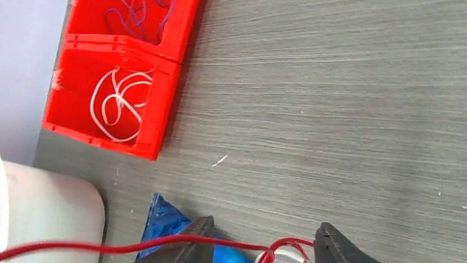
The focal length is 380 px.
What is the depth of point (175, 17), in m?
0.45
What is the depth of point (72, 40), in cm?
48.7
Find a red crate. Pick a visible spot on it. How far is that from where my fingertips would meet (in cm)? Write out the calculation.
Where the fingertips would meet: at (262, 230), depth: about 14.9 cm
Red crate: at (82, 66), depth: about 50.8 cm
Ahead = object depth - fingertip depth = 50.8 - 14.9 = 35.9 cm
Right of the fingertips: about -25.1 cm
Down from the fingertips: about -17.8 cm
Straight-line distance = sqrt(ahead^2 + right^2 + down^2) = sqrt(35.9^2 + (-25.1)^2 + (-17.8)^2) = 47.3 cm
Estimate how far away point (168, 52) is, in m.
0.44
